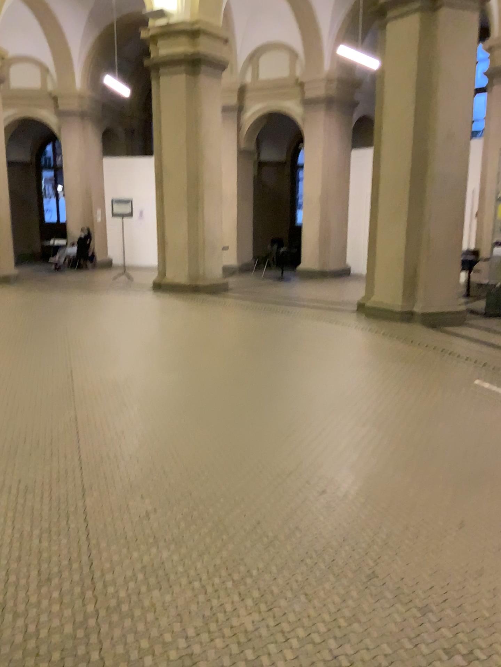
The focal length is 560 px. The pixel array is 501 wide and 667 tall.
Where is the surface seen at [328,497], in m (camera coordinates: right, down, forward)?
(0.40, 0.86, 2.78)

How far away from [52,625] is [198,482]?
3.70ft

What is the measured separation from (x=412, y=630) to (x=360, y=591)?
0.24m

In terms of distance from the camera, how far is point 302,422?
12.5 ft

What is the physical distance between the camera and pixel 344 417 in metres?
3.91

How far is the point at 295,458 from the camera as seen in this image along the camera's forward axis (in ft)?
10.6

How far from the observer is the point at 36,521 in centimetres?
255

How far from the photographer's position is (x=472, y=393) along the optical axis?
443 centimetres

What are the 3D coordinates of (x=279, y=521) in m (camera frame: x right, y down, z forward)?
(0.14, 0.90, 2.56)

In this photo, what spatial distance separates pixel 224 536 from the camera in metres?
2.42

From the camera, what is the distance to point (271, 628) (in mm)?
1891

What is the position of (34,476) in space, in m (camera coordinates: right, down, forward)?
(-1.16, 0.81, 2.99)

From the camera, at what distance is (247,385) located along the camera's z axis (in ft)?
15.0

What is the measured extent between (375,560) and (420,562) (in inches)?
7.0

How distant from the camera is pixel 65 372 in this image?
4840 millimetres

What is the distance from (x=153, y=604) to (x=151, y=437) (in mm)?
1558

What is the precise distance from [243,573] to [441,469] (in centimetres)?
145
